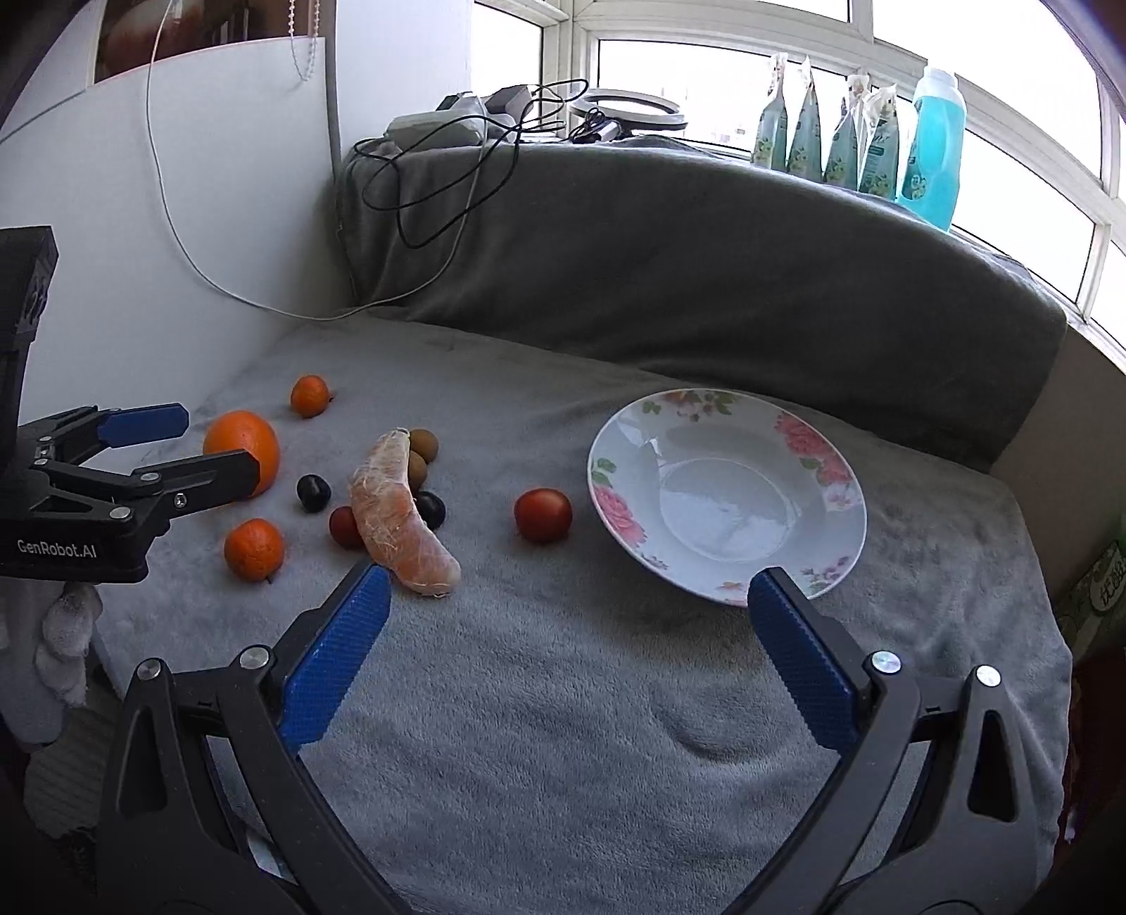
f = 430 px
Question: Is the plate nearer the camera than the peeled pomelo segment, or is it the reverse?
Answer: The peeled pomelo segment.

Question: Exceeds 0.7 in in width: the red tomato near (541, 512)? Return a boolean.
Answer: True

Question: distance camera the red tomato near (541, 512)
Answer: About 9.2 in.

